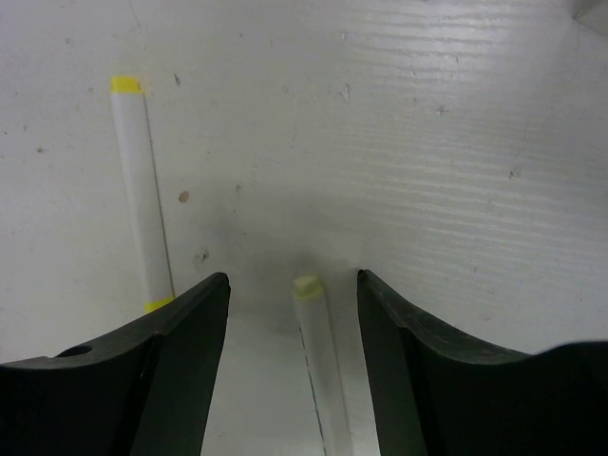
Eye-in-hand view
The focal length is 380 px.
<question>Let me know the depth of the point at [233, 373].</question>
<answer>~0.174 m</answer>
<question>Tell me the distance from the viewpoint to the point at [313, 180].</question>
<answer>~0.149 m</answer>
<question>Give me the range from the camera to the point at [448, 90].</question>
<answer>~0.134 m</answer>
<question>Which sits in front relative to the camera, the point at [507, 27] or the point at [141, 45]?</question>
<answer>The point at [507, 27]</answer>
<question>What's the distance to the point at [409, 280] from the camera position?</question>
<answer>~0.151 m</answer>
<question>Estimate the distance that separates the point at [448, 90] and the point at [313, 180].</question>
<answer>~0.059 m</answer>
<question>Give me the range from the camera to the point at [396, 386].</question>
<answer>~0.088 m</answer>
